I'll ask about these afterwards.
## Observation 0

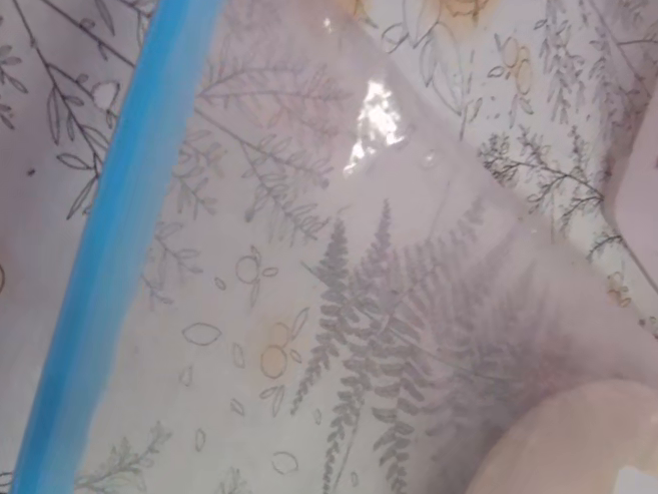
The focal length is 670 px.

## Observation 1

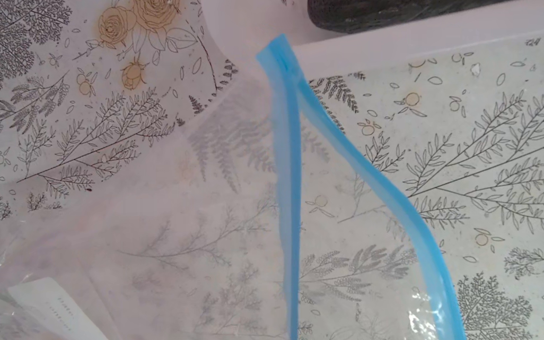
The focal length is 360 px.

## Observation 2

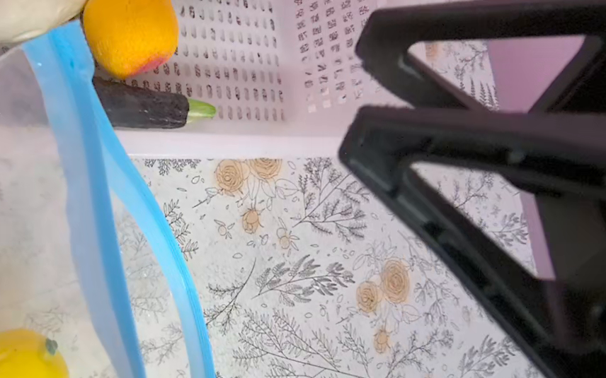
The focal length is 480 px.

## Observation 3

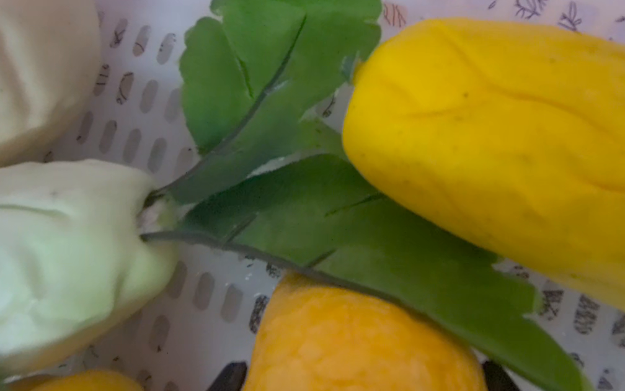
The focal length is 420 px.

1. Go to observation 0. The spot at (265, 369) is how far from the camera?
Maybe 17.0 cm.
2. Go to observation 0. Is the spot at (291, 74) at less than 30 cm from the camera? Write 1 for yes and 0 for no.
1
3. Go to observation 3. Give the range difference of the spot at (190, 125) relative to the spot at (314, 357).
My estimate is 4.9 cm.
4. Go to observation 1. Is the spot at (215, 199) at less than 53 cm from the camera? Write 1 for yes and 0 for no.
1
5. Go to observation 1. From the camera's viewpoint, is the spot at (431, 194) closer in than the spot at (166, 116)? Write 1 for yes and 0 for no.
1
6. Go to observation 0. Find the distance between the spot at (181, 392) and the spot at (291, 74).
approx 7.6 cm
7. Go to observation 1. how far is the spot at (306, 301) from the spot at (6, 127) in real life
Looks like 29.3 cm.
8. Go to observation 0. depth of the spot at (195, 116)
Somewhere near 15.0 cm.
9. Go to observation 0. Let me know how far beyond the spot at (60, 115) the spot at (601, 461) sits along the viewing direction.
Close to 9.6 cm.
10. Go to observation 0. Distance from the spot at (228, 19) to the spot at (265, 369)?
Approximately 7.8 cm.
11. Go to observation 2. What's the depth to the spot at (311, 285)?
I'd estimate 44.0 cm.
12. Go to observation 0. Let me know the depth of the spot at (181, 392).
It's 15.1 cm away.
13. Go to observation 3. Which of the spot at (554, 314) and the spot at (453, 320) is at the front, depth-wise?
The spot at (453, 320) is in front.
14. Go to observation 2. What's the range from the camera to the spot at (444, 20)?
Estimated at 15.7 cm.
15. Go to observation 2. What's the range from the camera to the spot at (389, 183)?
Roughly 12.8 cm.
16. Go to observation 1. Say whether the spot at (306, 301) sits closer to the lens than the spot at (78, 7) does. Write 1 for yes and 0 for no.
1
